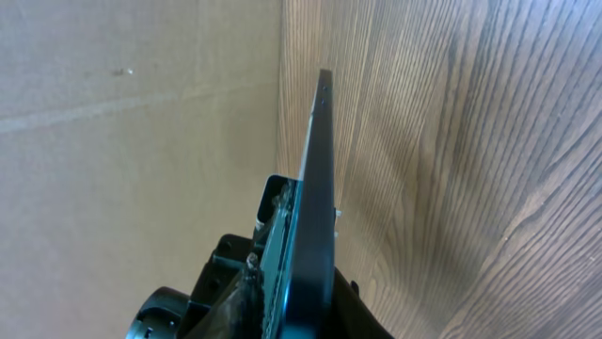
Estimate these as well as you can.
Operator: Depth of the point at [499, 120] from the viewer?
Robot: ~28.6 cm
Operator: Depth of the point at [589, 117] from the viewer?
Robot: ~23.9 cm
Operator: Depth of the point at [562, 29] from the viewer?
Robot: ~23.3 cm
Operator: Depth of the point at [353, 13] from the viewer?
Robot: ~36.1 cm
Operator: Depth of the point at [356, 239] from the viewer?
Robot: ~50.2 cm
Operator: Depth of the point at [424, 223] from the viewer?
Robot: ~38.9 cm
